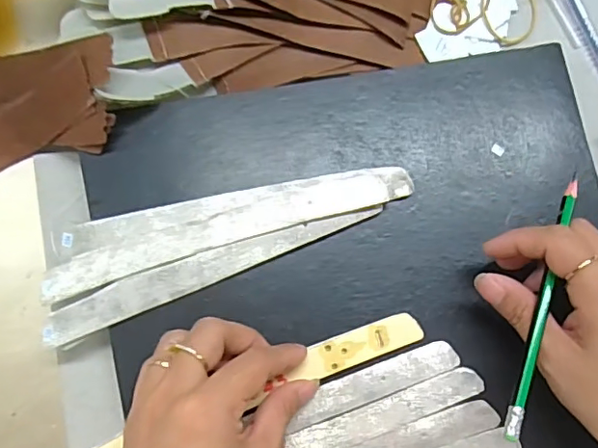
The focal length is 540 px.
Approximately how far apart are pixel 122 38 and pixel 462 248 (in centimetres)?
22.9

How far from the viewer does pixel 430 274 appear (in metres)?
0.314

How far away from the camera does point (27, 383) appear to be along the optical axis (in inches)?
13.02

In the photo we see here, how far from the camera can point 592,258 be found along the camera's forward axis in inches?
9.56

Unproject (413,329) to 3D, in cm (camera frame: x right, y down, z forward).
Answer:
(6.7, 6.2, 30.6)

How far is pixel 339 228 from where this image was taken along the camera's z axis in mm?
315

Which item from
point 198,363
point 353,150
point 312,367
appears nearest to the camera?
point 198,363

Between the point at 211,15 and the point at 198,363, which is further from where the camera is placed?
the point at 211,15

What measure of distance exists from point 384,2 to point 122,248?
21.7cm

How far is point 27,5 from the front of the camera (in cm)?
37.9

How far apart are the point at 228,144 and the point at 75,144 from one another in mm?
84

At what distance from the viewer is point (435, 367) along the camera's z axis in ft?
0.986

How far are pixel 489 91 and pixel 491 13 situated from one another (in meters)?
0.064

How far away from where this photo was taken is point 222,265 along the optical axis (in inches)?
12.38

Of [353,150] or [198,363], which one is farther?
[353,150]

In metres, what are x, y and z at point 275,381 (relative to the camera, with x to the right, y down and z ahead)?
(-0.012, 0.088, 0.298)

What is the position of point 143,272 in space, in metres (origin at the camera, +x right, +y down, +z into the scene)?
(-0.084, 0.028, 0.313)

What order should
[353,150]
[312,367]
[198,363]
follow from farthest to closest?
[353,150] → [312,367] → [198,363]

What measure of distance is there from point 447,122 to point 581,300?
139 millimetres

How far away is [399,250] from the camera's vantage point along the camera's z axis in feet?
1.039

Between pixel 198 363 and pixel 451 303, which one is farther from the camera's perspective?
pixel 451 303

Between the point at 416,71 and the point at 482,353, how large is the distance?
0.578 feet

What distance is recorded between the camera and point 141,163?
0.328 metres
